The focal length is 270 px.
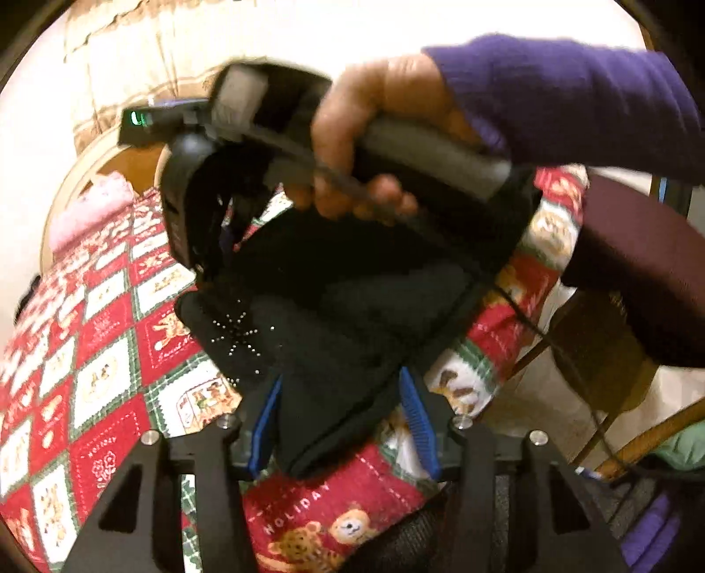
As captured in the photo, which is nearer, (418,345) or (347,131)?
(347,131)

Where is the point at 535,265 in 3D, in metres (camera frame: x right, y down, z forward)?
(0.139, -0.026, 0.160)

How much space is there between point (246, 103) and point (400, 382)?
5.27 inches

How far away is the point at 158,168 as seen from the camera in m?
1.28

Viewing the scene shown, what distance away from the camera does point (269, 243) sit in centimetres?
18.7

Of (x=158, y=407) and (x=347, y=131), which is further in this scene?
(x=158, y=407)

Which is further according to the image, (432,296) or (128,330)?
(128,330)

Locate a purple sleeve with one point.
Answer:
[560, 97]

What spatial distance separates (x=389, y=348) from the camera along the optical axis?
123 mm

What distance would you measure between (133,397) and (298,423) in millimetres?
129

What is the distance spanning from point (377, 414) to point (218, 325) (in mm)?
105

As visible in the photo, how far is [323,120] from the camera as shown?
0.09 metres

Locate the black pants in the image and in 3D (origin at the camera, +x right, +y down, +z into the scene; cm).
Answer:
[335,309], at (-0.5, 0.4, 14.1)

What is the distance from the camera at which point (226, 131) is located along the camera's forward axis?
9.0 centimetres

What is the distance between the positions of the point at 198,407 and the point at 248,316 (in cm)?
6.1

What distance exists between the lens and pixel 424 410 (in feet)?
0.27

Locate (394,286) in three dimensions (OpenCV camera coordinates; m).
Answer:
(0.027, -0.008, 0.143)

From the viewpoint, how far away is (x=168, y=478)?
0.05 meters

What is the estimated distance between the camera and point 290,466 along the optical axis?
0.306 ft
